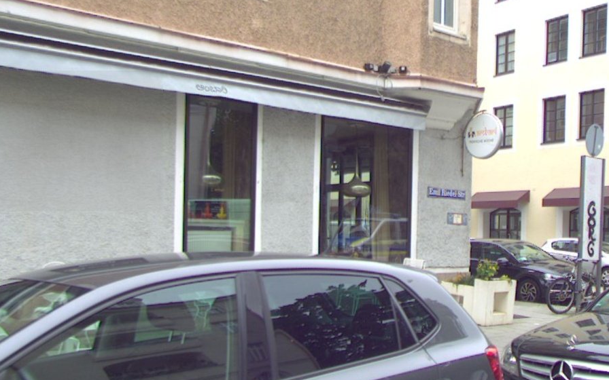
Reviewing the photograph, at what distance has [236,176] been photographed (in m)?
10.4

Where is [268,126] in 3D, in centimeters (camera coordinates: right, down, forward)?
(-51, -89, 1009)

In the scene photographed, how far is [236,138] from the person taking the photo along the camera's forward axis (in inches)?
415

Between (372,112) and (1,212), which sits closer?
(1,212)

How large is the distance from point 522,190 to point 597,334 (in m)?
24.9

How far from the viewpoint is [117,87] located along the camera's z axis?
8.85 m

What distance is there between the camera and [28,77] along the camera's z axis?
8.25 meters

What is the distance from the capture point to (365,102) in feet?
35.2

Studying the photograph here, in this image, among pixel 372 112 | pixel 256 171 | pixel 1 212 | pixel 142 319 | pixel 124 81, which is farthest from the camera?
pixel 372 112

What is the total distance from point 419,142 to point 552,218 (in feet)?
57.3

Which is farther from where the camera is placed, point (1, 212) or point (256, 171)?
point (256, 171)

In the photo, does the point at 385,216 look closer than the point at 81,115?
No

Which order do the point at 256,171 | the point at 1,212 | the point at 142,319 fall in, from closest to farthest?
the point at 142,319
the point at 1,212
the point at 256,171

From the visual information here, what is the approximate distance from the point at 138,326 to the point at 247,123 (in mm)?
6924

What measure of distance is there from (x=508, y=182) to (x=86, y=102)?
23.7m

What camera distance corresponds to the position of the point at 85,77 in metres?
8.64

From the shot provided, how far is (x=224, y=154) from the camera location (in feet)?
34.1

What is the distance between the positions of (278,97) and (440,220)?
406 centimetres

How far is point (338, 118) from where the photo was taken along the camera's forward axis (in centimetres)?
1128

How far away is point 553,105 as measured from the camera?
91.4 ft

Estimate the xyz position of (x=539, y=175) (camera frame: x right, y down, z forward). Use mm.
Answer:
(9876, -597, 27832)

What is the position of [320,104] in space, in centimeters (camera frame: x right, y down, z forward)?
(26, -123, 1024)

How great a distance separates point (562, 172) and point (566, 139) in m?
1.28
